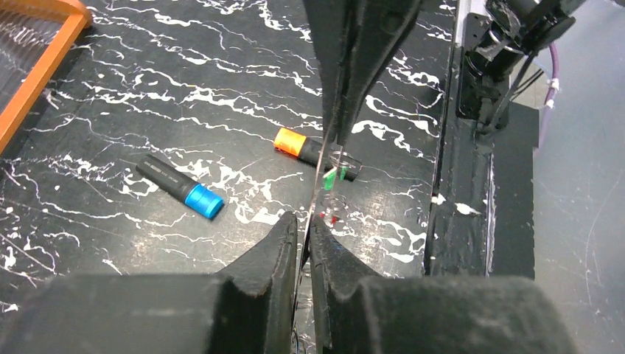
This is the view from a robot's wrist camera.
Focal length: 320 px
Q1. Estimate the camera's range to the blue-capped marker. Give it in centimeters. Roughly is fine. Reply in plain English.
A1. The blue-capped marker is at a depth of 34cm.

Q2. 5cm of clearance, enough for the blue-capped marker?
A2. Yes.

